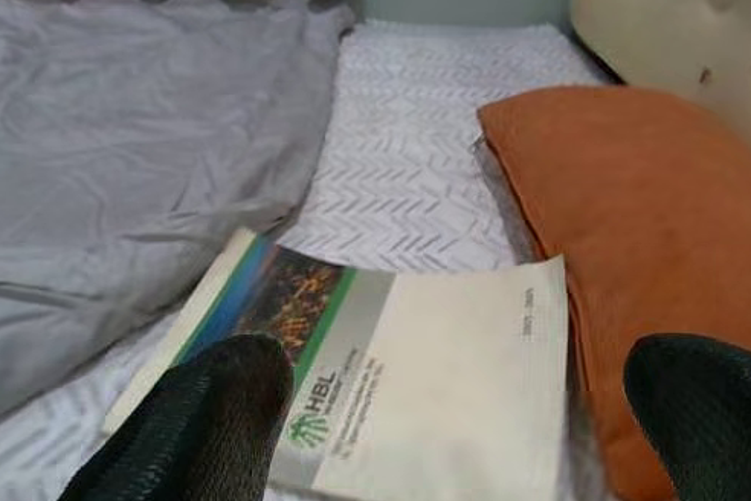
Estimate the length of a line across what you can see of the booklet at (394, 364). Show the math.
Physical size ≈ 27.9 cm
Opposite edges: (181, 314), (564, 405)
Size in pixels = √((564 - 181)² + (405 - 314)²) = 394 px
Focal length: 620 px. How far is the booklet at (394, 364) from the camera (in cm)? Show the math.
Distance from the camera = focal length × physical size / size in pixels = 620 × 27.9 / 394 = 43.9 cm
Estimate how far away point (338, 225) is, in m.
0.58
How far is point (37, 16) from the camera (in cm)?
85.7
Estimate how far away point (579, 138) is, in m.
0.52
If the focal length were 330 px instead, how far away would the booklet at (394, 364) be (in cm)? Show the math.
Distance from the camera = focal length × physical size / size in pixels = 330 × 27.9 / 394 = 23.4 cm
